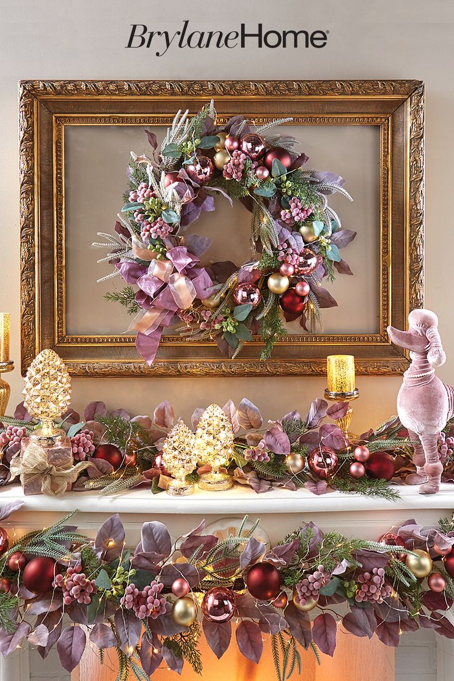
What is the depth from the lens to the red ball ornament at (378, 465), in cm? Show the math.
Edges: (365, 466), (395, 466)
Real span parallel to the image plane ≈ 6.4 cm
Span in the image = 395 - 365 = 30 px
Focal length ≈ 500 px
Depth = focal length × real span / span in the image = 500 × 6.4 / 30 = 106.7 cm
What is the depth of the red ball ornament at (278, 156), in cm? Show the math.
Edges: (263, 158), (292, 158)
Real span parallel to the image plane ≈ 6.6 cm
Span in the image = 292 - 263 = 29 px
Depth = focal length × real span / span in the image = 500 × 6.6 / 29 = 113.8 cm
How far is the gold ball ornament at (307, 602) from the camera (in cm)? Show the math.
Edges: (292, 595), (317, 604)
Real span parallel to the image plane ≈ 5.0 cm
Span in the image = √((317 - 292)² + (604 - 595)²) = 27 px
Depth = focal length × real span / span in the image = 500 × 5.0 / 27 = 92.6 cm
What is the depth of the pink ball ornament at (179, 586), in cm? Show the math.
Edges: (180, 577), (180, 598)
Real span parallel to the image plane ≈ 3.7 cm
Span in the image = 598 - 577 = 21 px
Depth = focal length × real span / span in the image = 500 × 3.7 / 21 = 88.1 cm
